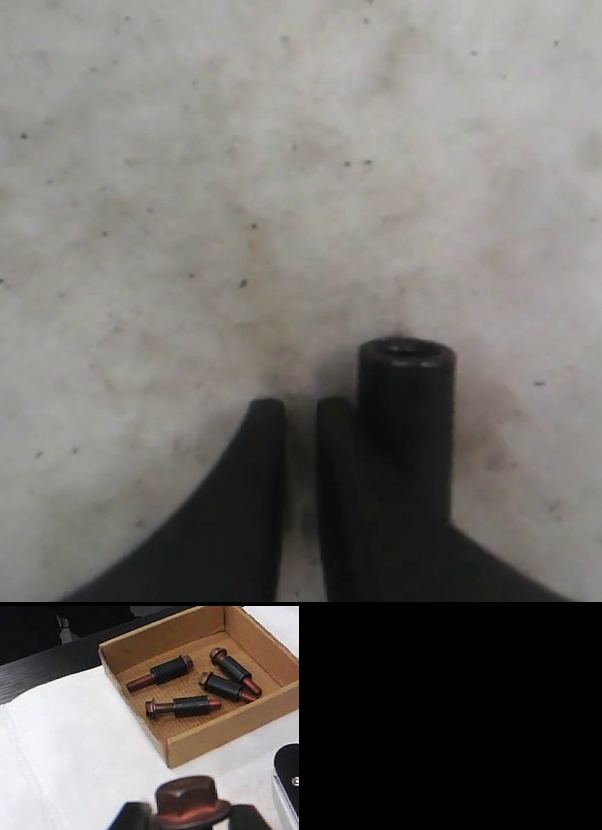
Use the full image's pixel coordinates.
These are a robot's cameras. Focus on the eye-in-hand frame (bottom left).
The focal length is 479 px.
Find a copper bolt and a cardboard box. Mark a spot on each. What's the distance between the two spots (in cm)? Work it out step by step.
Copper bolt: pixel (185, 805), depth: about 11.8 cm
Cardboard box: pixel (232, 731), depth: about 43.4 cm
Gap across the image: about 4.7 cm
Depth gap = 43.4 - 11.8 = 31.6 cm
Straight-line distance = sqrt(gap across the image^2 + depth gap^2) = sqrt(4.7^2 + 31.6^2) = 31.9 cm
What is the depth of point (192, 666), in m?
0.51
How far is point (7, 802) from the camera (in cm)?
41.4
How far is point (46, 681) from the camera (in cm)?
51.9
